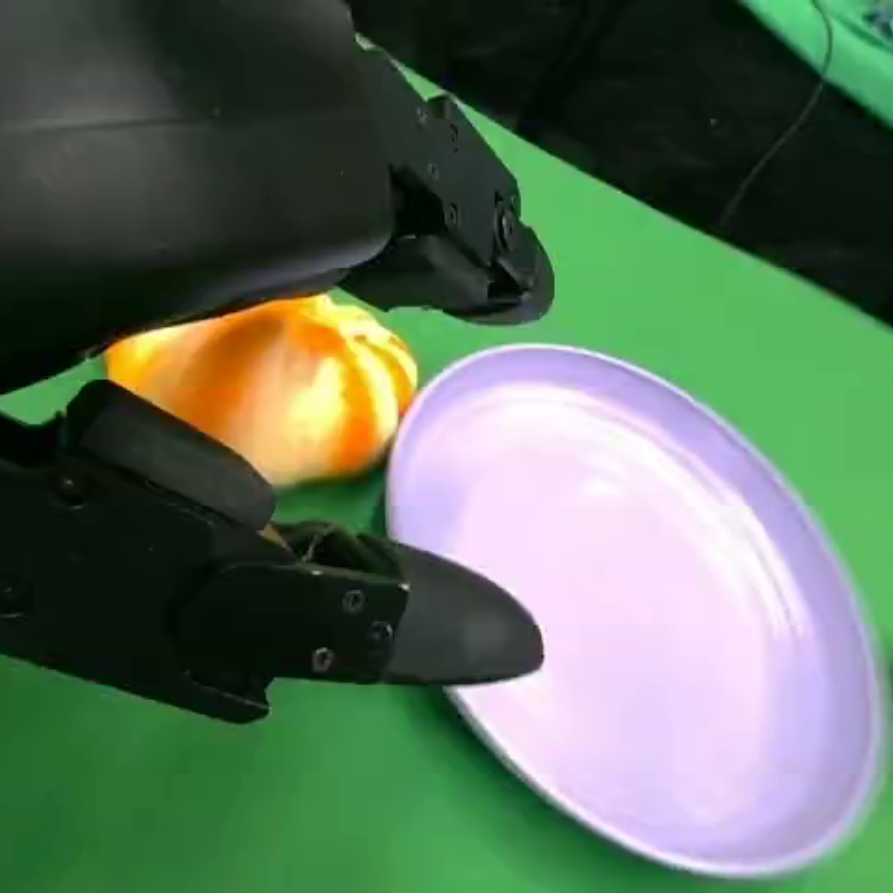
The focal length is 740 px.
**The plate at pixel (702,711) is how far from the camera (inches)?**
It's 10.2 inches away.

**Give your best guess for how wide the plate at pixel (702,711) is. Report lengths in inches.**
That'd be about 7.6 inches.

